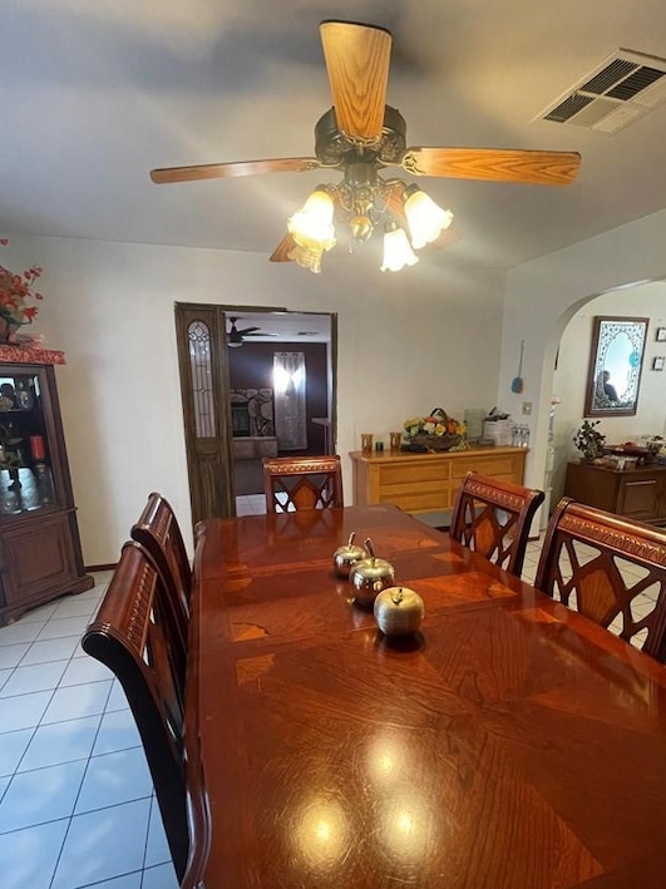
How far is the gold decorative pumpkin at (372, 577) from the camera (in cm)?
133.1
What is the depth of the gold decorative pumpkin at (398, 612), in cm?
114.8
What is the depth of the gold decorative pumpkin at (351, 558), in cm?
153.6
